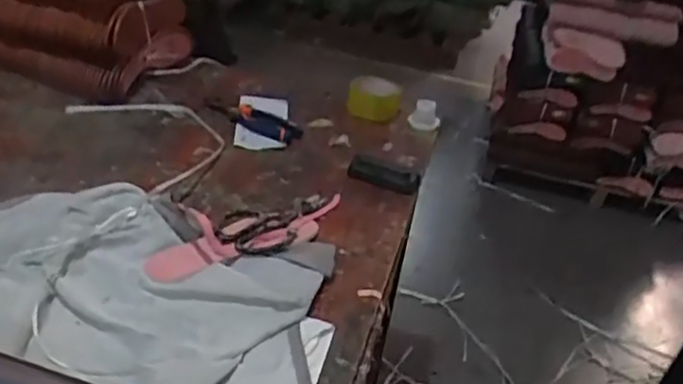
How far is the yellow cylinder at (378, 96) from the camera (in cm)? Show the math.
Opposite edges: (347, 98), (401, 97)
Actual size ≈ 10.0 cm
Size in the image = sqrt((401 - 347)^2 + (98 - 97)^2) = 54 px
Focal length ≈ 660 px
Distance = focal length * actual size / size in the image = 660 * 10.0 / 54 = 122.2 cm
